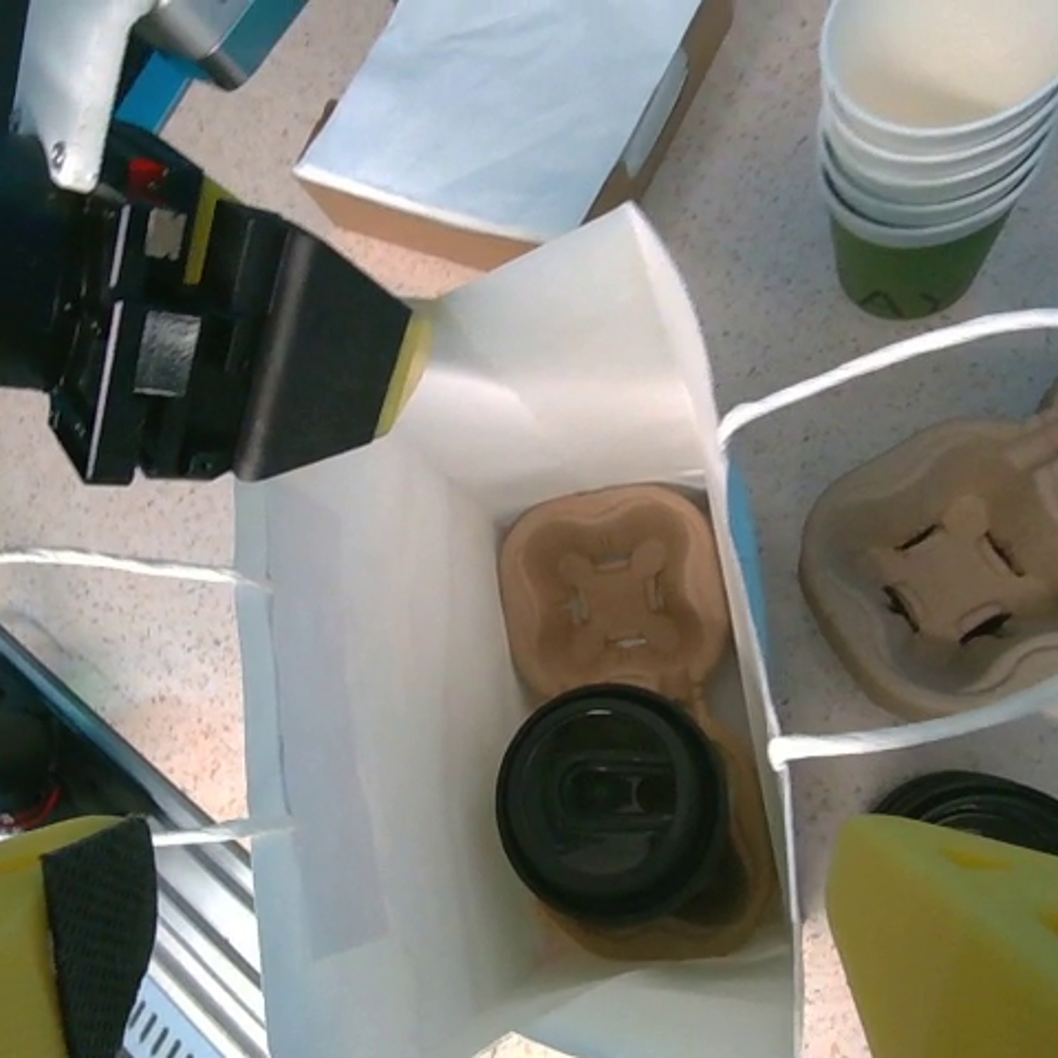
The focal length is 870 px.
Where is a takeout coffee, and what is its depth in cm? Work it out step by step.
Location: (611, 803)
Opposite edges: (595, 687), (627, 925)
Apparent span = sqrt((627 - 595)**2 + (925 - 687)**2) = 240 px
Physical span ~ 8.6 cm
Depth = focal length * physical span / apparent span = 870 * 8.6 / 240 = 31.2 cm
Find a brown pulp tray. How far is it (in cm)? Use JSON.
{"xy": [622, 596], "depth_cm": 45.6}
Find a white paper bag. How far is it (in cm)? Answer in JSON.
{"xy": [358, 728], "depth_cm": 27.4}
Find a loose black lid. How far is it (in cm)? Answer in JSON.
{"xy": [997, 821], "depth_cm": 33.5}
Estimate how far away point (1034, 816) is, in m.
0.330
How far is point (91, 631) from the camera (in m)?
0.590
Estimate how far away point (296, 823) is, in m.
0.232
